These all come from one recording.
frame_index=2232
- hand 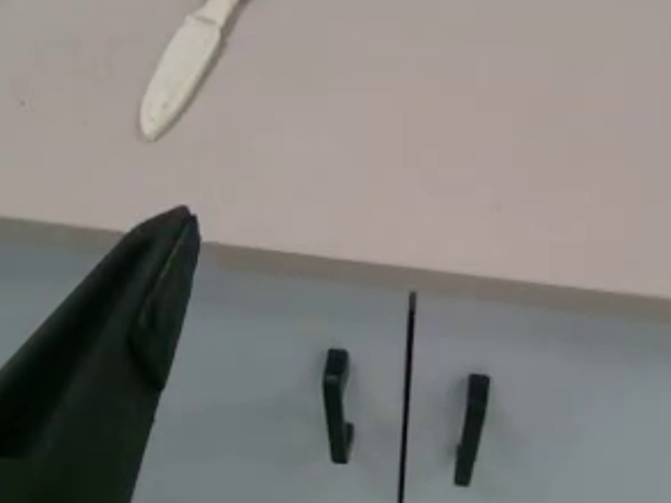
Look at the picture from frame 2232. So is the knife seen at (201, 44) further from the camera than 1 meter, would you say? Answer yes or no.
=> No
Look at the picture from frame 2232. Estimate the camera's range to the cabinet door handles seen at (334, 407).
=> I'd say 0.446 meters.
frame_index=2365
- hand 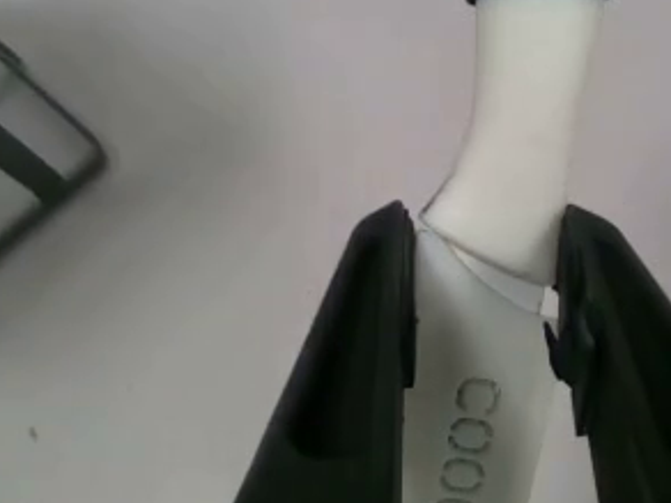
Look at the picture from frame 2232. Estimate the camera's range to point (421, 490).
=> I'd say 0.565 meters.
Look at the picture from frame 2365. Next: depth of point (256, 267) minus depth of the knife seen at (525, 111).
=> 0.180 meters behind.
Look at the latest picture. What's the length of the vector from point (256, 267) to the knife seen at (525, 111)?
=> approx 0.190 meters
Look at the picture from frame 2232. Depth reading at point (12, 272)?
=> 0.417 meters.
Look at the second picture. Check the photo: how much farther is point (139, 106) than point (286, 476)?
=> Looks like 0.242 meters.
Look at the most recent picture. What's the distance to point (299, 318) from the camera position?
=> It's 0.275 meters away.
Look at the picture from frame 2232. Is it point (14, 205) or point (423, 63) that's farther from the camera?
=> Point (423, 63) is deeper.
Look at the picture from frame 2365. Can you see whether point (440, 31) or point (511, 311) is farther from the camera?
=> Probably point (440, 31).
